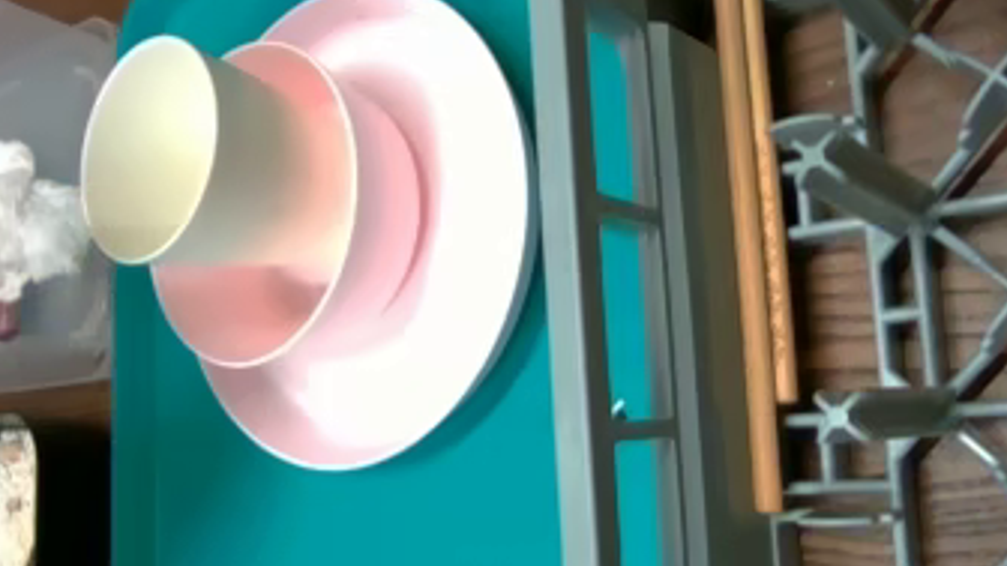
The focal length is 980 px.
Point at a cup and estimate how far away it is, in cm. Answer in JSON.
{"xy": [220, 178], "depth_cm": 30.4}
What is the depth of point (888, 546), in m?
0.268
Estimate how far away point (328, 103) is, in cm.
34.0
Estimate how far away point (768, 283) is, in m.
0.270
